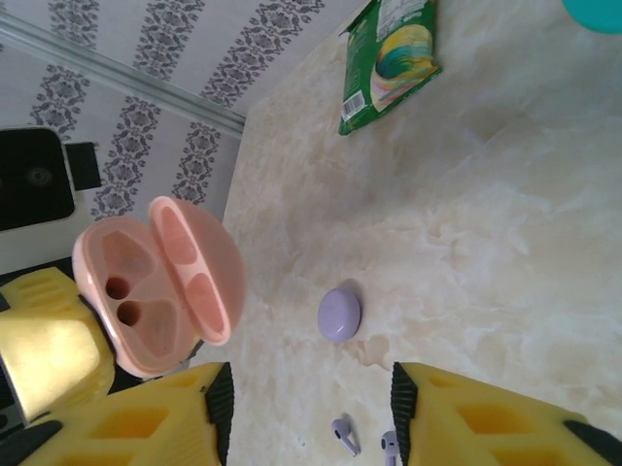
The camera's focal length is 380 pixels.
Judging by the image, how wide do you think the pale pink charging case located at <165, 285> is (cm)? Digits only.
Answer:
4.2
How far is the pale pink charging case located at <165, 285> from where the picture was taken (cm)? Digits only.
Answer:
11.3
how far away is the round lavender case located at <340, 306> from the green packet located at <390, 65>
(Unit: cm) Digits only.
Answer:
22.7
